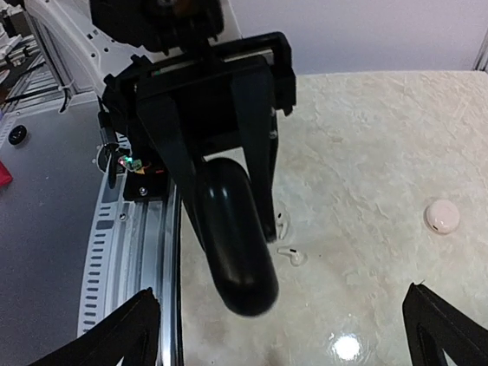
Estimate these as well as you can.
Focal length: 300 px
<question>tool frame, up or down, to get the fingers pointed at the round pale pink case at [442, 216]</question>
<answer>down</answer>
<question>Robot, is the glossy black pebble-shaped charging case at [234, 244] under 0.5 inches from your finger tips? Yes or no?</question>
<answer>no</answer>
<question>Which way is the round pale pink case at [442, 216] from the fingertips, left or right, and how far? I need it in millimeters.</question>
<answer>right by 217 millimeters</answer>
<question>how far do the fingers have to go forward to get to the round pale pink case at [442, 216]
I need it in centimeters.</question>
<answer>21.8 centimeters</answer>
